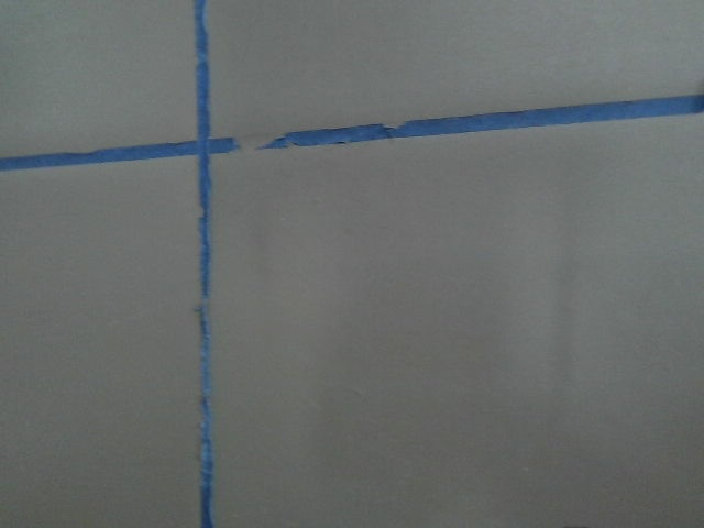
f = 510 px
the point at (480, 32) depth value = 30.2 centimeters
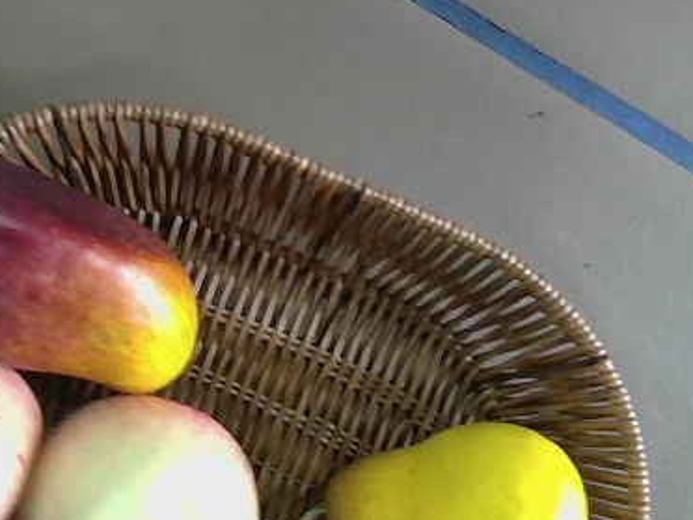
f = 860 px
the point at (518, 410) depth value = 34.5 centimeters
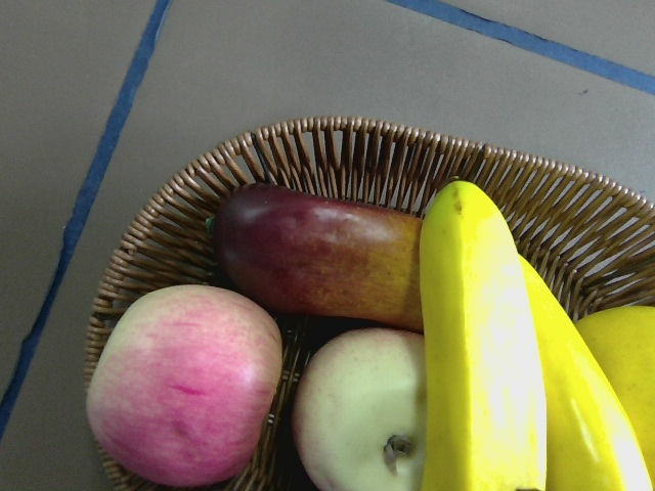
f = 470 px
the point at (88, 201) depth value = 26.9 centimeters
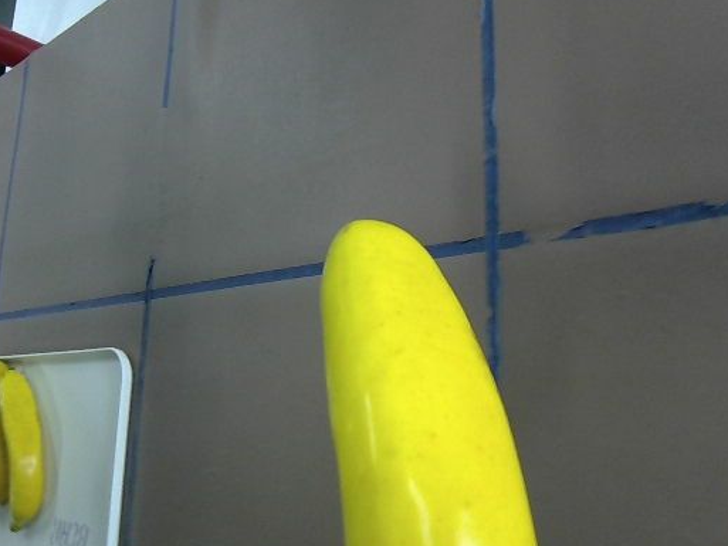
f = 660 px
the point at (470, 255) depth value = 43.0 centimeters
